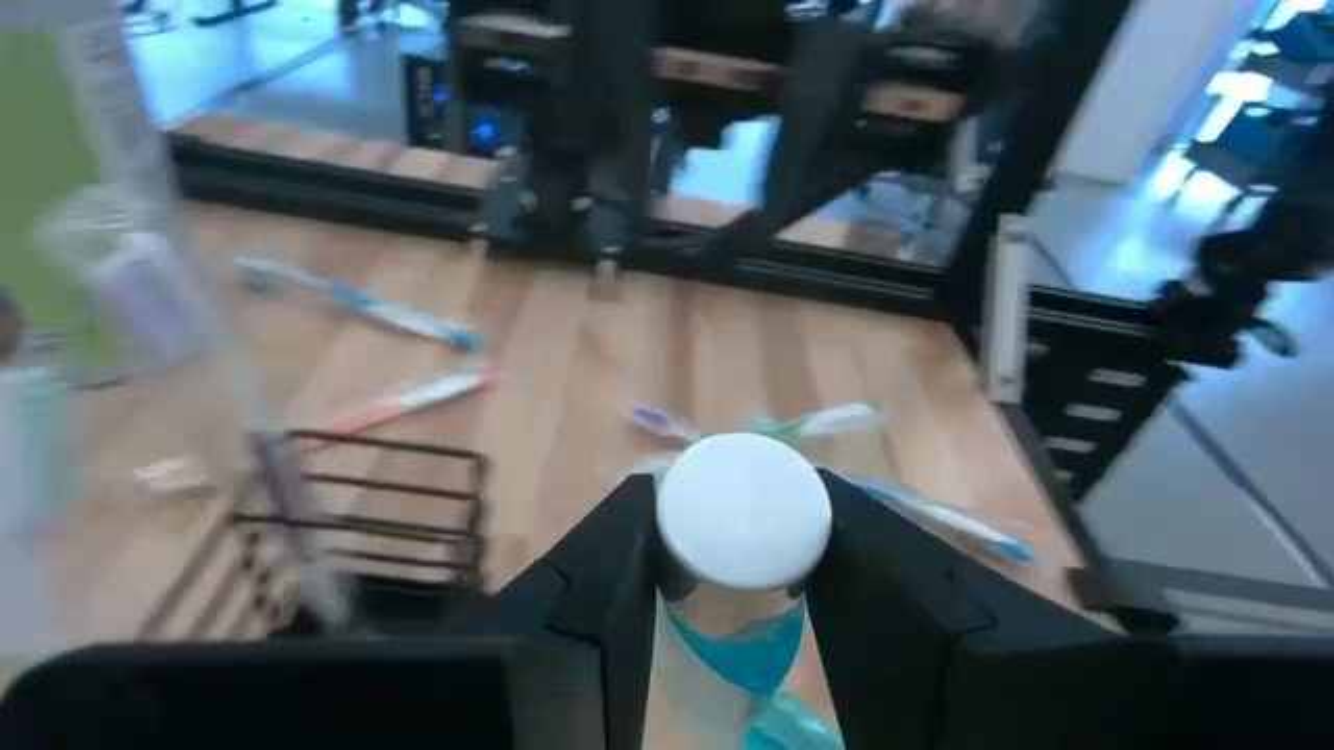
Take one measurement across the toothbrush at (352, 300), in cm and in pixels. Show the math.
Real span ≈ 18.5 cm
Edge pixels: (238, 267), (482, 338)
Apparent span = √((482 − 238)² + (338 − 267)²) = 254 px
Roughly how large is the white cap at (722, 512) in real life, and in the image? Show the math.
Real span ≈ 2.3 cm
Edge pixels: (657, 512), (830, 512)
Apparent span = 830 − 657 = 173 px
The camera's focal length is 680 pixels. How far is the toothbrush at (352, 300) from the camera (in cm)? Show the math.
Distance from the camera = focal length × real span ÷ apparent span = 680 × 18.5 ÷ 254 = 49.5 cm
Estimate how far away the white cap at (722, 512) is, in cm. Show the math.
Distance from the camera = focal length × real span ÷ apparent span = 680 × 2.3 ÷ 173 = 9.0 cm
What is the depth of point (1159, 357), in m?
0.611
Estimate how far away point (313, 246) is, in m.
0.528
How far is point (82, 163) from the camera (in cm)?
31.7
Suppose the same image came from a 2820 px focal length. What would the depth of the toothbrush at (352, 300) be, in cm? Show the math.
Distance from the camera = focal length × real span ÷ apparent span = 2820 × 18.5 ÷ 254 = 205.4 cm
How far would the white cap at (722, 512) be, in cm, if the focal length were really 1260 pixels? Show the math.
Distance from the camera = focal length × real span ÷ apparent span = 1260 × 2.3 ÷ 173 = 16.8 cm
